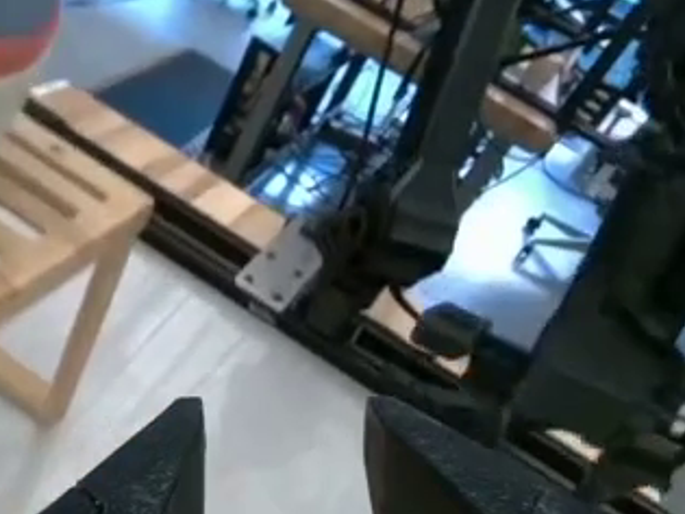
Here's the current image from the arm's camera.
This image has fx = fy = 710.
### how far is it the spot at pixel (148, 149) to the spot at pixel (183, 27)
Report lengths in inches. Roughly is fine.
138 inches

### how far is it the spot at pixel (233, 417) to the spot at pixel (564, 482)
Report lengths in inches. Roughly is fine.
12 inches

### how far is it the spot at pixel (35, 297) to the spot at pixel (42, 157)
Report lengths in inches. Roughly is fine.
4 inches

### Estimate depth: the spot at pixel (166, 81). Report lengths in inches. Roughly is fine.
129 inches

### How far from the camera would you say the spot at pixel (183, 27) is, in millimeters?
4013 millimeters

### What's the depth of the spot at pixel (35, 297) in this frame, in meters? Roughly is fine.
0.28 meters

